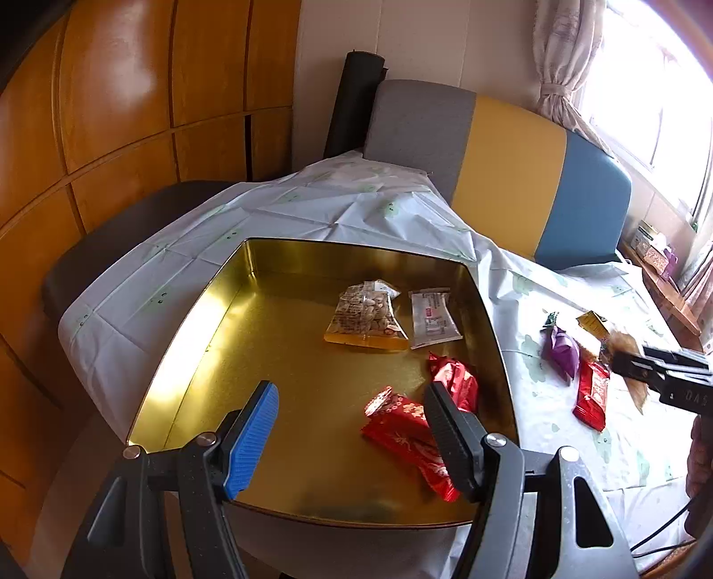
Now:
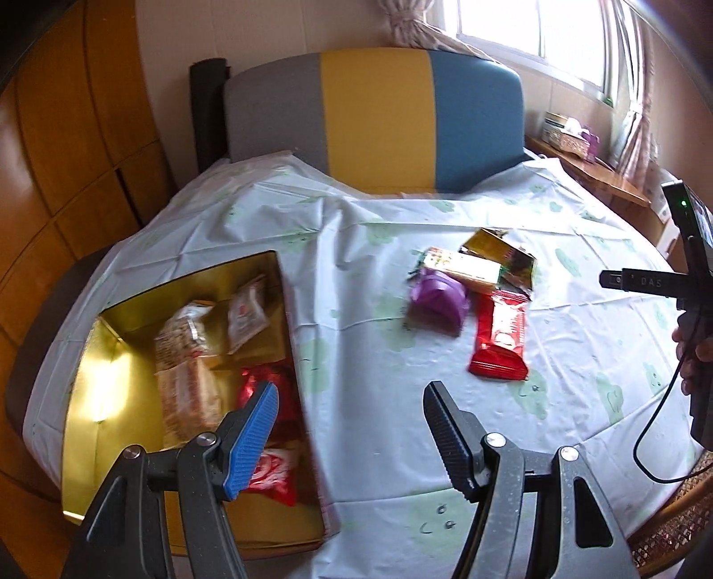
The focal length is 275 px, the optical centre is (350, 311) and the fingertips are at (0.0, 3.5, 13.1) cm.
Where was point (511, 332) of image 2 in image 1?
[601, 394]
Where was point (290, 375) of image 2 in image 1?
[484, 378]
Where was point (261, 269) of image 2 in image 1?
[434, 278]
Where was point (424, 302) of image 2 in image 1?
[555, 351]
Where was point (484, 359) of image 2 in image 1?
[584, 407]
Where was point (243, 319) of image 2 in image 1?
[431, 322]
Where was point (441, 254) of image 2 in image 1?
[565, 320]
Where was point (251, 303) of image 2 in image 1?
[442, 310]
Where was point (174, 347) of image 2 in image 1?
[361, 315]
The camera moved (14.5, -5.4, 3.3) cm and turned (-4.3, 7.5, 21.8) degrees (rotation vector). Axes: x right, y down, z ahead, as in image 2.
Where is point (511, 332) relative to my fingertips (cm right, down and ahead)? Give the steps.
Match in image 1: (601, 394)
Lens distortion: too large to triangulate
Depth: about 24.2 cm
Right of the camera: about 16.2 cm
Down from the camera: about 2.1 cm
From the fingertips = (right, down, depth) - fingertips = (16.2, 2.1, 24.2) - (0.0, 3.5, 13.1) = (16.2, -1.4, 11.1) cm
Between the fingers? no
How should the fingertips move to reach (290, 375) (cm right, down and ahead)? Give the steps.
Match in image 1: (484, 378)
Lens distortion: too large to triangulate
Depth: about 20.8 cm
Right of the camera: about -4.7 cm
Down from the camera: about 5.0 cm
From the fingertips = (right, down, depth) - fingertips = (-4.7, 5.0, 20.8) - (0.0, 3.5, 13.1) = (-4.7, 1.5, 7.7) cm
Between the fingers? no
